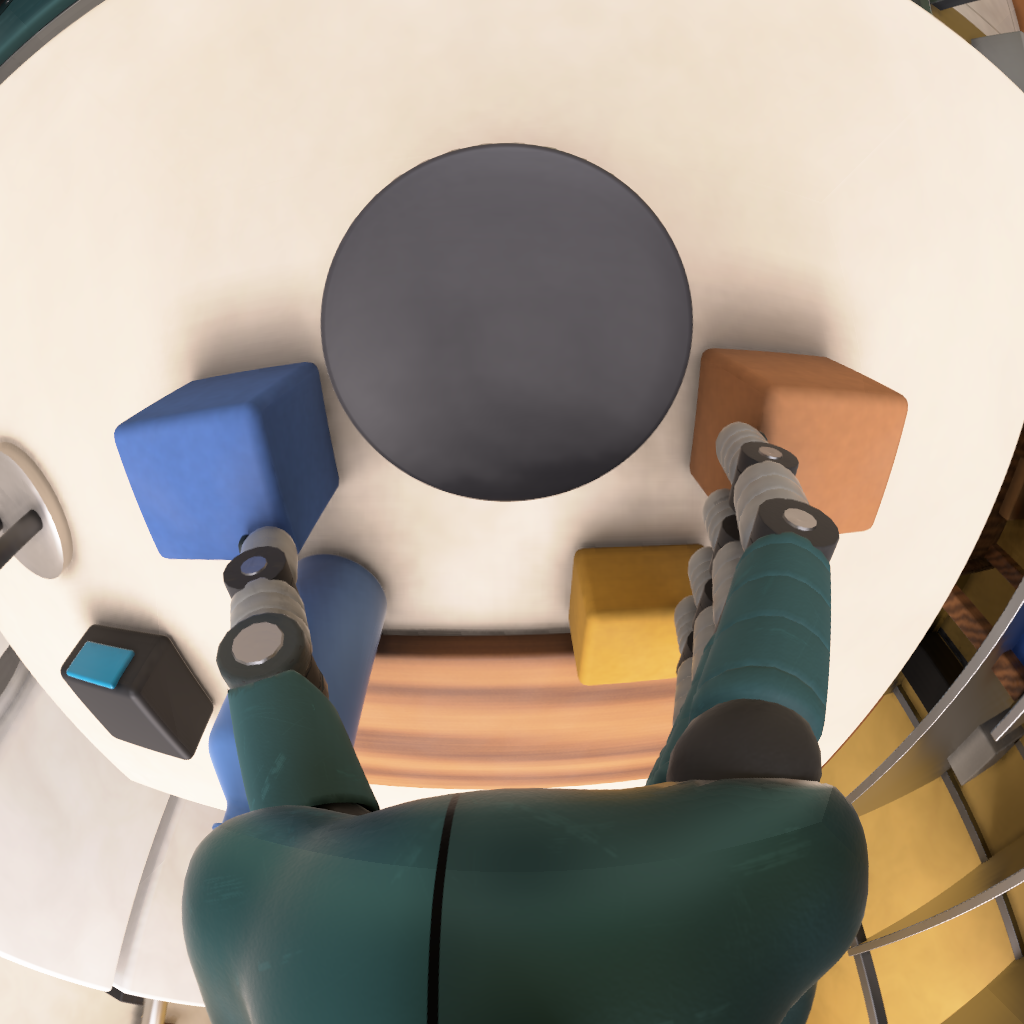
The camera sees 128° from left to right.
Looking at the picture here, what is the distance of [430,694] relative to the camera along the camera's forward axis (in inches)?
10.03

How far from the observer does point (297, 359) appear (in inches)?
6.66

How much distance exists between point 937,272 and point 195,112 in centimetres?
35.6

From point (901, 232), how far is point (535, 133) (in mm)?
178

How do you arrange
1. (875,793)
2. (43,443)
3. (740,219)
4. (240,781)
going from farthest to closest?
(875,793), (43,443), (740,219), (240,781)

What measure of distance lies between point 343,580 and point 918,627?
0.449 m

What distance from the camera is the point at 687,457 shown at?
0.647 ft

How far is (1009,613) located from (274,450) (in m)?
1.281

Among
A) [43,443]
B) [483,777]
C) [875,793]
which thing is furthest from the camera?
[875,793]

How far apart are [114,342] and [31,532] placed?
0.154m

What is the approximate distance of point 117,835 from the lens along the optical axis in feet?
2.834

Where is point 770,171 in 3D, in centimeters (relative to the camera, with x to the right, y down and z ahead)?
(10.5, -13.8, 12.8)

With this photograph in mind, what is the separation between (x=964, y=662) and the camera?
1.197 m

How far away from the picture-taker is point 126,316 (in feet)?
0.488

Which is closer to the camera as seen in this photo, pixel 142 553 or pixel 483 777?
pixel 142 553

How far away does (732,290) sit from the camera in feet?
0.516

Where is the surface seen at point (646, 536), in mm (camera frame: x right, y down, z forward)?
(66, 12, 220)

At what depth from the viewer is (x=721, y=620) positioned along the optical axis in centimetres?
6.5

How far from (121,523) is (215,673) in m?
0.135

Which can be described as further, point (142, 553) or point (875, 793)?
point (875, 793)

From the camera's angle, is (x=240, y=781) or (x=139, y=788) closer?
(x=240, y=781)

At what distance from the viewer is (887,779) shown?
0.932 m

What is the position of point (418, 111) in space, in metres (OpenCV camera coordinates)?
(-0.034, -0.146, 0.120)
